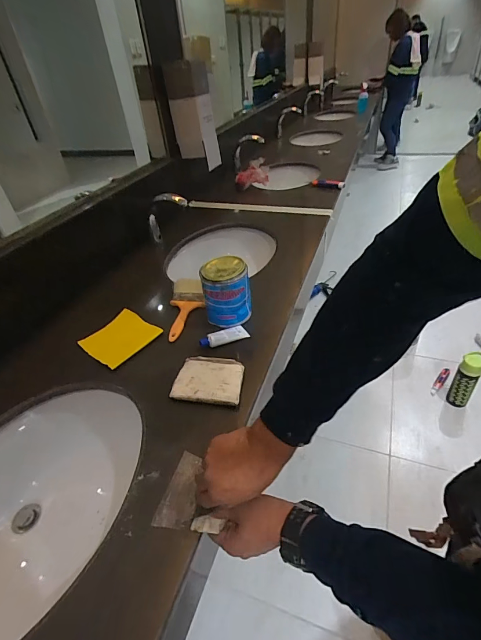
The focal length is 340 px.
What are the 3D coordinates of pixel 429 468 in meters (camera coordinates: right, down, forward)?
(0.730, 0.575, 1.315)

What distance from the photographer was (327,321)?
347 mm

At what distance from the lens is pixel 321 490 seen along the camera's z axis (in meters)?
1.289

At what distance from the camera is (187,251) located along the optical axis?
1223 millimetres

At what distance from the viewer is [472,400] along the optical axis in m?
1.514

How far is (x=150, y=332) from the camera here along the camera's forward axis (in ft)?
2.545

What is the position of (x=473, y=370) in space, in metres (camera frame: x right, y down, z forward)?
(0.955, 0.205, 1.391)

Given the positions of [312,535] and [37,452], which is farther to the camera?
[37,452]

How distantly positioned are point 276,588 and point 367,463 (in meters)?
0.562

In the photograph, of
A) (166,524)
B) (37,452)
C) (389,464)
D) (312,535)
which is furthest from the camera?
(389,464)

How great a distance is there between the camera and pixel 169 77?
120.8cm

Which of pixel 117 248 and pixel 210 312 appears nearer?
pixel 210 312

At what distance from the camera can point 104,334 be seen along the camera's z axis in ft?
2.587

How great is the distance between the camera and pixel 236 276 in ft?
2.379

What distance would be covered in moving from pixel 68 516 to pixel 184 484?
1.042 ft

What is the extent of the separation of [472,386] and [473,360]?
19.9 cm

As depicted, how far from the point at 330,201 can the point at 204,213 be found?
585 millimetres

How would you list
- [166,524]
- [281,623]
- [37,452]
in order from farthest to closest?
[281,623] → [37,452] → [166,524]

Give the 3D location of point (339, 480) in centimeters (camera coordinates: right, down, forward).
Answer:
(38.5, 62.1, 131.7)

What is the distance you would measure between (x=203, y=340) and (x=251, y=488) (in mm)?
375

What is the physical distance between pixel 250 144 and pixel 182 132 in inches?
18.63

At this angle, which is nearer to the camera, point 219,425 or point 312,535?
point 312,535

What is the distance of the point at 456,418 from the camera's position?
1465 mm
